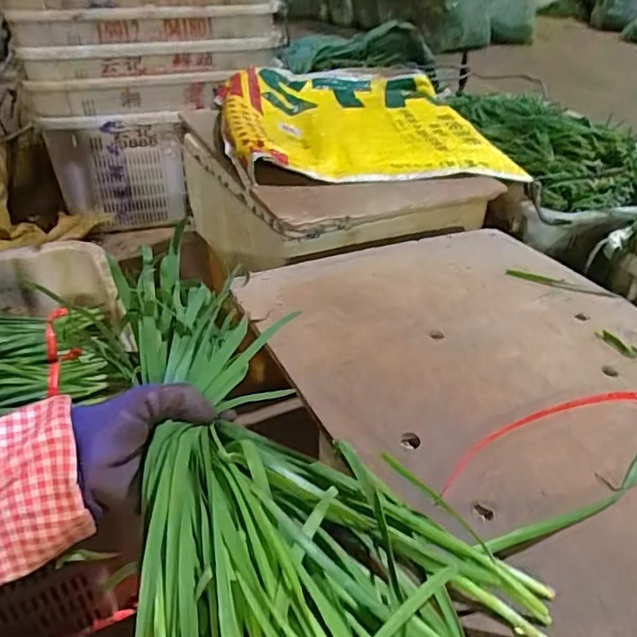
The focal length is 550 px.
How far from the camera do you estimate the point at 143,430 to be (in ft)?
1.31

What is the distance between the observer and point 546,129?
124.0 centimetres

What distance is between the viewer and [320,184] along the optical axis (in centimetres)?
99.5

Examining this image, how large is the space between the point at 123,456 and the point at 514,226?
3.316 ft

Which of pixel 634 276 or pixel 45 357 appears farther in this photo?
pixel 634 276

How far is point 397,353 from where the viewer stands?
2.235ft

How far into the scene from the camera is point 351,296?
0.78m

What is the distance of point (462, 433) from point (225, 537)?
0.32m

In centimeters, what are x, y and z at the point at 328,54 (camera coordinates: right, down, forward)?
(3.2, -84.6, 177.1)

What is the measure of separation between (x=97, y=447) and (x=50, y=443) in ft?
0.11

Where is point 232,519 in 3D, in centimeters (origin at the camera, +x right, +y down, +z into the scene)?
(-5.4, 12.5, 34.3)

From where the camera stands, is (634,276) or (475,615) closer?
(475,615)

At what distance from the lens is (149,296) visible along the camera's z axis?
459 millimetres

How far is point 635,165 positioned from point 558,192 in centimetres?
19.6

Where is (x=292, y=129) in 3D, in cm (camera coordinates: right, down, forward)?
(-5.5, -40.5, 118.7)

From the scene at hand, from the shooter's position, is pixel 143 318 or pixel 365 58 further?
pixel 365 58

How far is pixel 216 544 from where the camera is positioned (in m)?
0.33

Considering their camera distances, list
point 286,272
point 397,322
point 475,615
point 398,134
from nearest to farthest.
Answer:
point 475,615 → point 397,322 → point 286,272 → point 398,134

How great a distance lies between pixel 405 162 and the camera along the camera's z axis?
3.618ft

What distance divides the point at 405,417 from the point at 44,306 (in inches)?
24.61

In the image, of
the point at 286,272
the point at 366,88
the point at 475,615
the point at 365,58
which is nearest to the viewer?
the point at 475,615

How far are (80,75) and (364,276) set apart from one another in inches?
39.84

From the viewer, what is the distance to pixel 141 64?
1469 mm
